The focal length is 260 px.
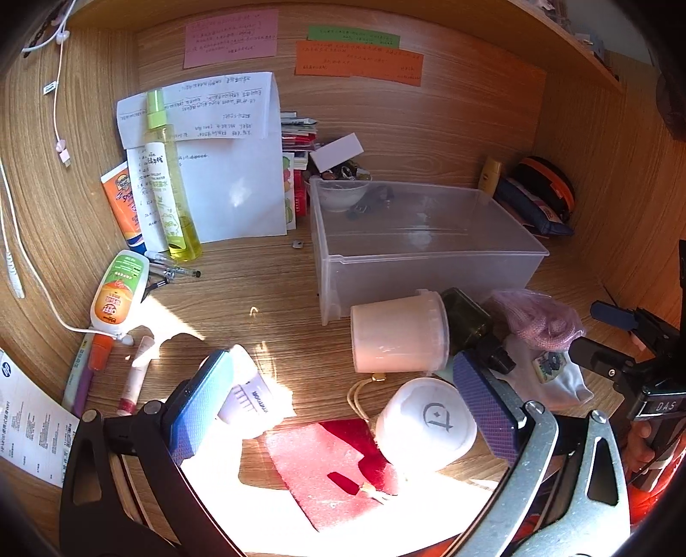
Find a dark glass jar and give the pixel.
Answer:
[467, 317]

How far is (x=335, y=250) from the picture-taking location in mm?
325

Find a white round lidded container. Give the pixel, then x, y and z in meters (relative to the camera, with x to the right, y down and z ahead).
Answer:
(429,422), at (0.053, 0.090, 0.139)

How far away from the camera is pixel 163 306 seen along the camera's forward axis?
0.779 ft

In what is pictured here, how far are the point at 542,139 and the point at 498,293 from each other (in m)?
0.466

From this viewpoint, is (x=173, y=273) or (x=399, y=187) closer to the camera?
(x=173, y=273)

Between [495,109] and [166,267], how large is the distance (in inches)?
24.66

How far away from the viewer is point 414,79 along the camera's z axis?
13.39 inches

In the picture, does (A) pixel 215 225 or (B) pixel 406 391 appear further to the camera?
(A) pixel 215 225

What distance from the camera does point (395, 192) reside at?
33.0cm

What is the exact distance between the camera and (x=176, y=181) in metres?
0.236

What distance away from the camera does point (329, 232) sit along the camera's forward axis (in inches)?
13.93

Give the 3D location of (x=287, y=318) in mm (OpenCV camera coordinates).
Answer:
(-54, 39, 244)

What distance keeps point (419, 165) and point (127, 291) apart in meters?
0.499

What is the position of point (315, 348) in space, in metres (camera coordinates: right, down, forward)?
(-0.025, 0.062, 0.222)

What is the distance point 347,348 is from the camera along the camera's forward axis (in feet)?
0.737

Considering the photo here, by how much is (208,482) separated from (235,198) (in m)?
0.303

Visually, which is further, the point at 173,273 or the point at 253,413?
the point at 173,273

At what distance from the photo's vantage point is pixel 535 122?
1.316ft

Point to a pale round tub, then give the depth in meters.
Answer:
(399, 334), 0.172 meters
